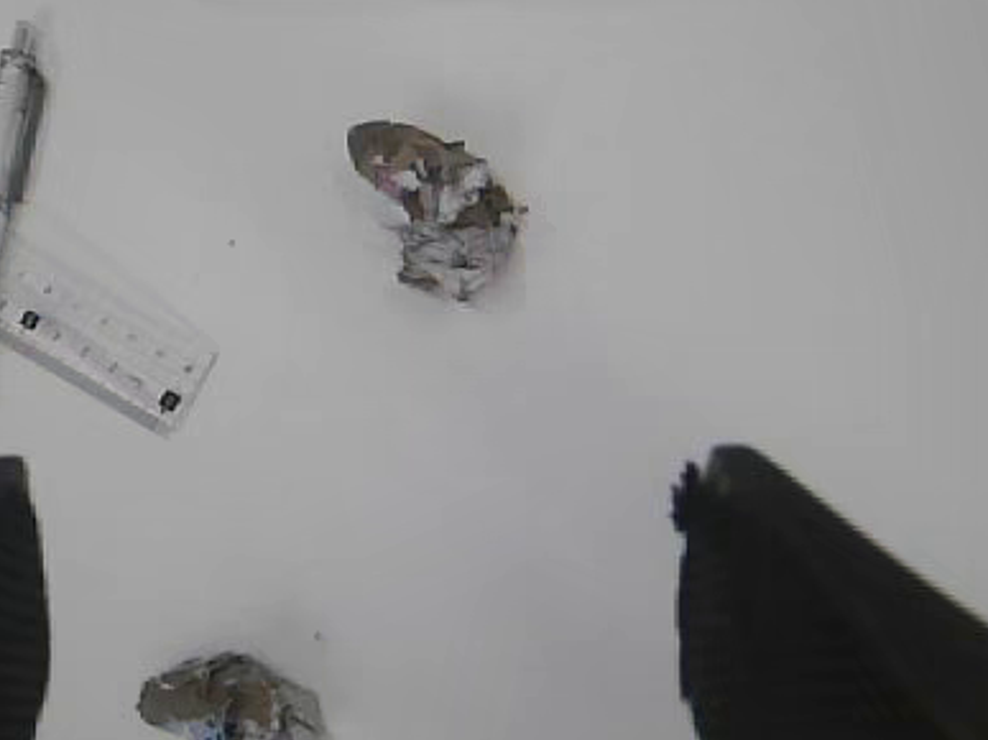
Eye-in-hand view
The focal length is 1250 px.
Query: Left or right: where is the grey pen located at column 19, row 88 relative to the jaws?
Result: left
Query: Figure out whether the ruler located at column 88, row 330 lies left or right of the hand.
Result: left
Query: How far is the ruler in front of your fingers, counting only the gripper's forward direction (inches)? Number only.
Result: 9
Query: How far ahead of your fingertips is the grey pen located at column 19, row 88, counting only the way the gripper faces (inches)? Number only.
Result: 11
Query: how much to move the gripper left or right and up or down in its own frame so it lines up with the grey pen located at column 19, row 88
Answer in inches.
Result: 4 left / 2 down
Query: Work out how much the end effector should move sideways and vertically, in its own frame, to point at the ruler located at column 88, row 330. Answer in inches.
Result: 3 left / 4 down
